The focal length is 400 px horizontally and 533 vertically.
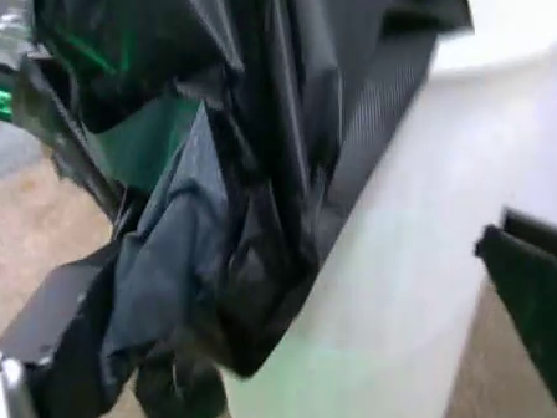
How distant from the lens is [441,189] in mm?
184

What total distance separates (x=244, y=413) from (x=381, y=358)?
0.136 m

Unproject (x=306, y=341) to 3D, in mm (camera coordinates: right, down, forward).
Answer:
(16, 58, 233)

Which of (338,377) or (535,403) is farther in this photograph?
(535,403)

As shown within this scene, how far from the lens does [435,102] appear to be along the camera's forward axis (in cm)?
16.0

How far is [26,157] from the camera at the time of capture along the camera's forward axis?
765mm

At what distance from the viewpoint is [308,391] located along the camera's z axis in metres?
0.251

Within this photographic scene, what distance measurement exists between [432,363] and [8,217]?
64.9 centimetres

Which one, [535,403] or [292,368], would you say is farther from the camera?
[535,403]

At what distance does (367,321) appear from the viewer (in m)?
0.216

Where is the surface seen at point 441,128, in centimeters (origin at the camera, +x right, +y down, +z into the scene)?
(6.7, -2.5, 16.8)

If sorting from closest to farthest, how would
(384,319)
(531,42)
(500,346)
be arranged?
(531,42)
(384,319)
(500,346)

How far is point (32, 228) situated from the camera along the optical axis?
1.992 ft

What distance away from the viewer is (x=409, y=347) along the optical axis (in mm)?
230

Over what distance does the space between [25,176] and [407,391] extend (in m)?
0.725

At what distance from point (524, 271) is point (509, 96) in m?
0.086

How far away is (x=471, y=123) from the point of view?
0.170 meters
